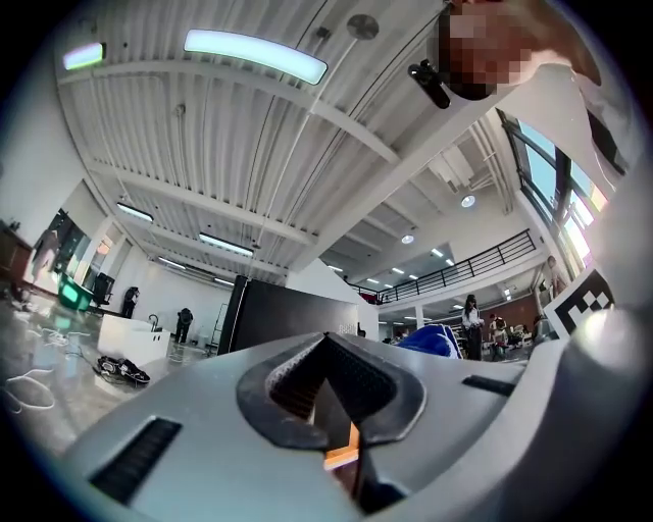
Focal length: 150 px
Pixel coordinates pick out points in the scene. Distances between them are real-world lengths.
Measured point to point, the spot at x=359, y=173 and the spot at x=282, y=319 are 6.4 feet apart.
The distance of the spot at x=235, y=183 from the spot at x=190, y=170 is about 2.6 feet.
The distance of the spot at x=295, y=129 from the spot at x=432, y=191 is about 16.3 feet.
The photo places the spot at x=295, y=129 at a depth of 4.5 feet.
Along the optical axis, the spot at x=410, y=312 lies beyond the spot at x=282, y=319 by 19.9 feet.
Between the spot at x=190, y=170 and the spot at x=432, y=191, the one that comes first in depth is the spot at x=190, y=170.
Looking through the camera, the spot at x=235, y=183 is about 6.5 feet away.
